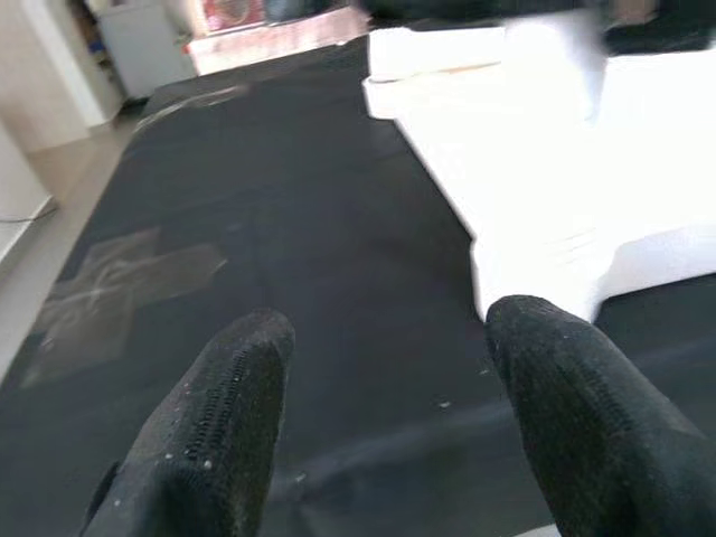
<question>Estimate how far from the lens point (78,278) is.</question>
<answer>around 381mm</answer>
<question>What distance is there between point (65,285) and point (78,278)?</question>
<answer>around 11mm</answer>
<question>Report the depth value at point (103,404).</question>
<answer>around 270mm</answer>
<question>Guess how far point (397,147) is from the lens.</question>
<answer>around 463mm</answer>
